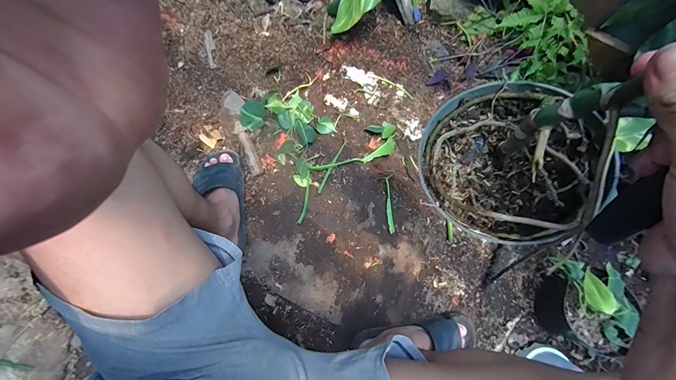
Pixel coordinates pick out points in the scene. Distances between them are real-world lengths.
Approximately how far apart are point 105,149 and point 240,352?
40.2 centimetres

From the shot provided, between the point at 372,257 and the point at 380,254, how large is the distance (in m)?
0.022

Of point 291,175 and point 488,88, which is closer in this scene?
point 488,88

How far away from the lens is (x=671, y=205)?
0.141 metres

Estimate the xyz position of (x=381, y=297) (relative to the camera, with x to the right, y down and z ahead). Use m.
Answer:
(0.106, 0.258, 0.687)

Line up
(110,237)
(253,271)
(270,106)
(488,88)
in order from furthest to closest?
1. (270,106)
2. (253,271)
3. (488,88)
4. (110,237)

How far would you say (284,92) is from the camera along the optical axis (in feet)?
2.774

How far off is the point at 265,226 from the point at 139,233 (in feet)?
1.405

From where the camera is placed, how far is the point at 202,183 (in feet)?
2.190

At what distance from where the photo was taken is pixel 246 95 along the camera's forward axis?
83.1 centimetres

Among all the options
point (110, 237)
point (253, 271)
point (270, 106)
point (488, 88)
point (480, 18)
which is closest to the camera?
point (110, 237)

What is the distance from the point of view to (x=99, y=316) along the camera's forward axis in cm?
27.5

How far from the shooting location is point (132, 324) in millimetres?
290

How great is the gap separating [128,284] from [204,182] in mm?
410

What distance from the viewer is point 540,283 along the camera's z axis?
0.724 meters

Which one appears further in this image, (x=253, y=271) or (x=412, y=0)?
(x=412, y=0)

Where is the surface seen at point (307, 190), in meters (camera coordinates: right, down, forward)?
(-0.078, 0.002, 0.743)

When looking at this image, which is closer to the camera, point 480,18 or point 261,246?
point 261,246

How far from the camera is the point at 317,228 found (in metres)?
0.725

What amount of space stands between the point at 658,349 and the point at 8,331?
99.9cm

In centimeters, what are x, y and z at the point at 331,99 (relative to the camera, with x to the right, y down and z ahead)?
(-1.9, -25.6, 80.7)

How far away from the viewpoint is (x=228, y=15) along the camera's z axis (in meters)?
0.886

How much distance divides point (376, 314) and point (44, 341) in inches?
28.41
